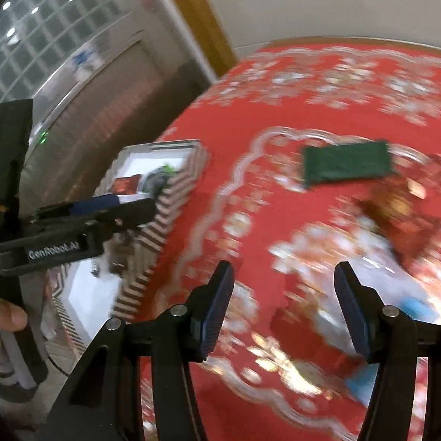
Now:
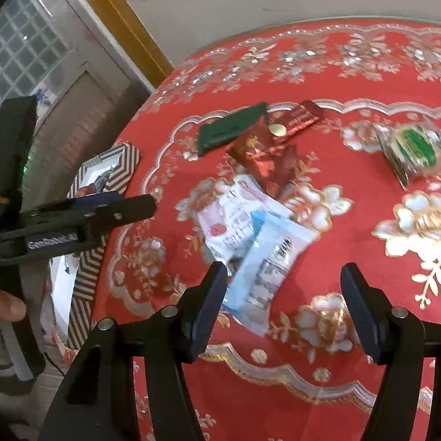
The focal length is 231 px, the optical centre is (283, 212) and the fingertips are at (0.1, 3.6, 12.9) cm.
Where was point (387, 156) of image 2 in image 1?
out of view
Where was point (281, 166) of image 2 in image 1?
[426, 241]
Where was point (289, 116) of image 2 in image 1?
[419, 170]
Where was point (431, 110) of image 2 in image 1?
out of view
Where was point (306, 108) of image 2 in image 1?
[439, 167]
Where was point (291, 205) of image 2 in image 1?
[425, 285]
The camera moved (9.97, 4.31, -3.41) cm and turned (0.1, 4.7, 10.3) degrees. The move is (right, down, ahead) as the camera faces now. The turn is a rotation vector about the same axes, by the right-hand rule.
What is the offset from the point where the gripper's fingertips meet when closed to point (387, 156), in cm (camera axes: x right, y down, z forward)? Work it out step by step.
In image 1: out of view, so can't triangulate
Estimated depth ≈ 16.7 cm
Right of the camera ≈ 8.3 cm
Down from the camera ≈ -4.5 cm
Offset = (right, down, depth) - fingertips = (8.3, -4.5, 16.7) - (0.1, 3.6, 12.9) = (8.2, -8.1, 3.8) cm
Would the fingertips close on that exact spot? no
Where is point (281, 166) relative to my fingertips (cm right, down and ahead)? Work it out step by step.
In image 1: (426, 241)
Lens distortion: too large to triangulate
Estimated depth ≈ 19.2 cm
Right of the camera = (x - centre x) · depth / focal length = (281 - 283) · 19.2 / 231 = -0.2 cm
Down from the camera = (y - centre y) · depth / focal length = (166 - 212) · 19.2 / 231 = -3.8 cm
Offset = (right, down, depth) - fingertips = (-0.2, -3.8, 19.2) - (0.1, 3.6, 12.9) = (-0.3, -7.4, 6.3) cm
Would the fingertips close on that exact spot? no
